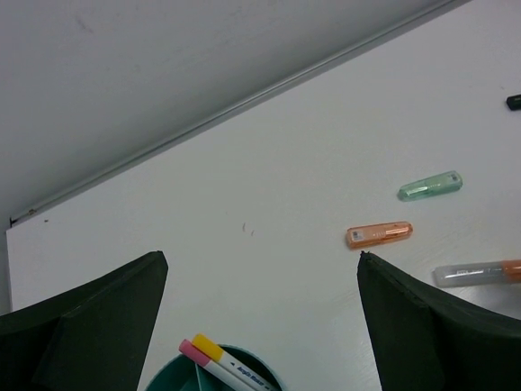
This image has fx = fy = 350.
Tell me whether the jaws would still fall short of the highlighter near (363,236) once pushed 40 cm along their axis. no
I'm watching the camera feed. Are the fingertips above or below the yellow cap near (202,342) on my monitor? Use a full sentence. The fingertips appear above the yellow cap near (202,342) in the picture.
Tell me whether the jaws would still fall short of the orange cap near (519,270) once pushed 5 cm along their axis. yes
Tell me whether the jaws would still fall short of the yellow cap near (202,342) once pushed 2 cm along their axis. yes
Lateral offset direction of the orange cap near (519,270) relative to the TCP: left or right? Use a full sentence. To bring the tool in line with the orange cap near (519,270), nudge it right.
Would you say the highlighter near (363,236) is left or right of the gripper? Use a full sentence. Measured against the claw, the highlighter near (363,236) lies right.
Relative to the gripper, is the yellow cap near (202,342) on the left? yes
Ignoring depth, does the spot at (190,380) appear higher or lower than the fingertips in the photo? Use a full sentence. In the photo, the spot at (190,380) appears lower than the fingertips.
